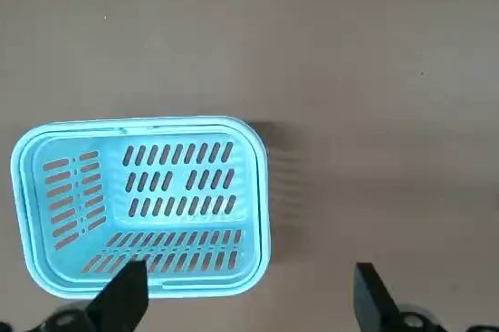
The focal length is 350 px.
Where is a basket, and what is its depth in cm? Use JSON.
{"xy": [35, 204], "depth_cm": 45.9}
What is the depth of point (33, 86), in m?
0.601
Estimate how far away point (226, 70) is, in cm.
59.1
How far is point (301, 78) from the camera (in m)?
0.590
